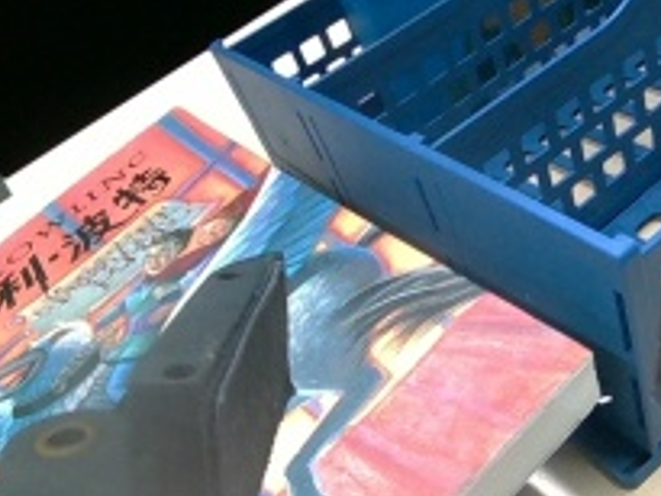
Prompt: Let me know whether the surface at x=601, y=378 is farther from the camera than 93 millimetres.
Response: Yes

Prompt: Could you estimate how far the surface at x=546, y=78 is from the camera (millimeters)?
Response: 233 millimetres

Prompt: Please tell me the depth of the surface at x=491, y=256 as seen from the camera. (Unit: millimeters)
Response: 211 millimetres

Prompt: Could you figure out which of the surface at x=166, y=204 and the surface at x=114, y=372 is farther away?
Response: The surface at x=166, y=204

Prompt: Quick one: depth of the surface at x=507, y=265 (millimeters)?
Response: 205 millimetres

